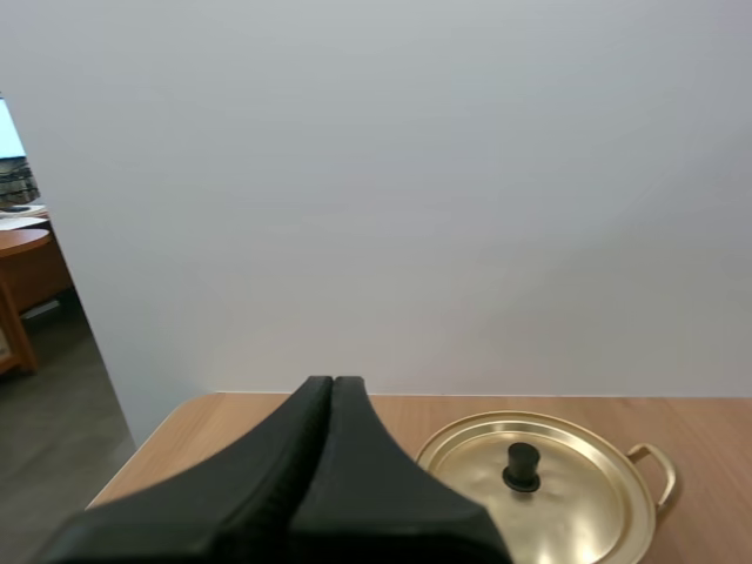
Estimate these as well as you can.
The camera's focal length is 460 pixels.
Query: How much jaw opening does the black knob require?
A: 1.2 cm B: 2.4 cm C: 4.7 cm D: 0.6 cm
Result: B: 2.4 cm
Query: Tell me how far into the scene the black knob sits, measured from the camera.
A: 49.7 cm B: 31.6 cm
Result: B: 31.6 cm
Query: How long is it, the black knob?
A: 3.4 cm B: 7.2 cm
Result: A: 3.4 cm
